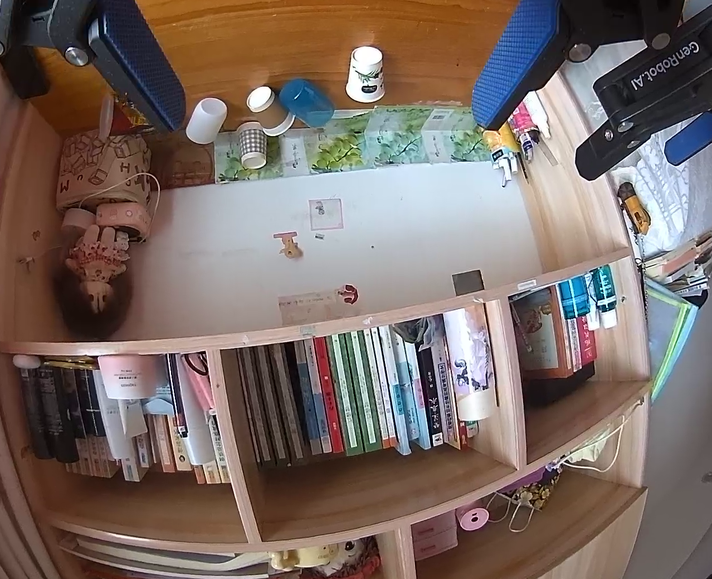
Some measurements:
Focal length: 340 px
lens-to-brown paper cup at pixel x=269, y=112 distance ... 552 millimeters
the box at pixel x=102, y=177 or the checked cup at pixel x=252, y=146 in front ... the box
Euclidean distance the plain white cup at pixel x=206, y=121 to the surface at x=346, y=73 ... 280 millimeters
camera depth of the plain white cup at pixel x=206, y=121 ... 535 millimeters
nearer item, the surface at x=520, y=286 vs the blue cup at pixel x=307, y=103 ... the surface at x=520, y=286
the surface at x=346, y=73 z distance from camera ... 549 millimeters
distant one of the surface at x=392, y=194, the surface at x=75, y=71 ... the surface at x=392, y=194
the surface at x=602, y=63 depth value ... 527 millimeters
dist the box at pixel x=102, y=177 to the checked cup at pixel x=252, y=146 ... 320 millimeters
